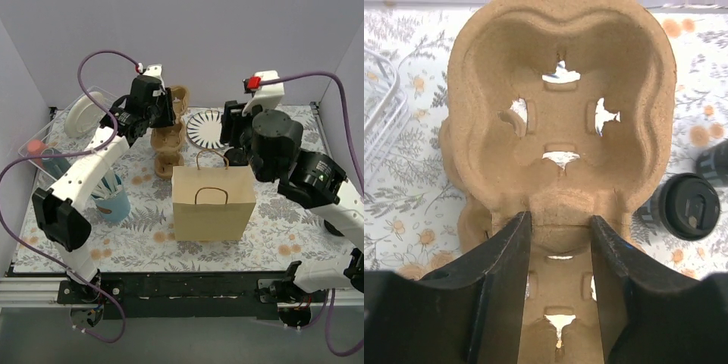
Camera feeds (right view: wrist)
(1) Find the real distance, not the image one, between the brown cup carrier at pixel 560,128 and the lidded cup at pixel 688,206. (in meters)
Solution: I'd say 0.257 m.
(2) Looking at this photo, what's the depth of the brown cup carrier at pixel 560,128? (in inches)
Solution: Somewhere near 6.9 in.
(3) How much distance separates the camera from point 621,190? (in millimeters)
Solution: Around 147 mm.
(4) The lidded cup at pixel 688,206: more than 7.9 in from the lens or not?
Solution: Yes
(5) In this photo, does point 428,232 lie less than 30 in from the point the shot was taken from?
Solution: Yes
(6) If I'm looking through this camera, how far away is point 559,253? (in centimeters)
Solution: I'd estimate 15.3 cm.
